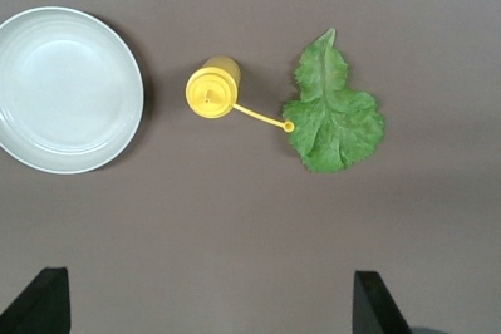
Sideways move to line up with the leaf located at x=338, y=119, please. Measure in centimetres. About 12.2 cm right, I think.
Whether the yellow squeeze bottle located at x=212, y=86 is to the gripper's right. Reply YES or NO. NO.
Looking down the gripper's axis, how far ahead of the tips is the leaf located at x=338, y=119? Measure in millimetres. Around 413 mm to go.
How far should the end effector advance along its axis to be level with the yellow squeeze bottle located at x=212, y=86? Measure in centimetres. 26.6 cm ahead.
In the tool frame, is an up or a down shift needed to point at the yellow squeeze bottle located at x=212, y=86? It's up.
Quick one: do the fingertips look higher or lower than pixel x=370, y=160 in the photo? The fingertips are lower in the photo.
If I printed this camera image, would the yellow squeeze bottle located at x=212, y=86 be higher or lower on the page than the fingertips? The yellow squeeze bottle located at x=212, y=86 is higher in the camera image.
